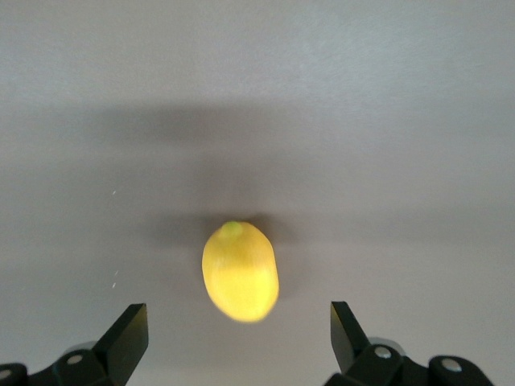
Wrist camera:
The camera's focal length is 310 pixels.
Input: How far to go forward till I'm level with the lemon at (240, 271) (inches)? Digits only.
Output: 3.0
